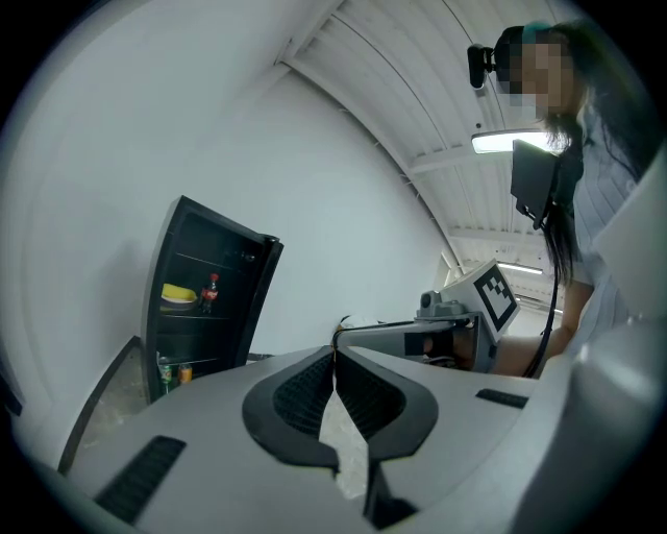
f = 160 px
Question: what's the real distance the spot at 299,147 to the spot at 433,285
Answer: 3.41 m

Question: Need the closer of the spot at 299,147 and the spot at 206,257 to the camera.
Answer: the spot at 206,257

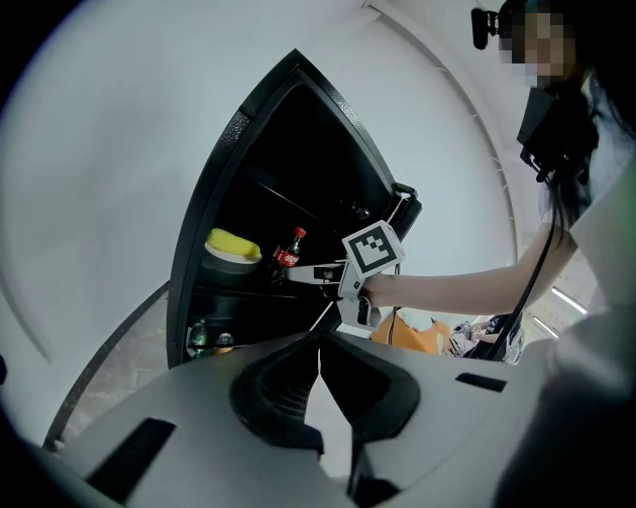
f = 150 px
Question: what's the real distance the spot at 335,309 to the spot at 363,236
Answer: 0.27 m

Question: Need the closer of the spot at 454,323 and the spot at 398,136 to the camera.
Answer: the spot at 398,136

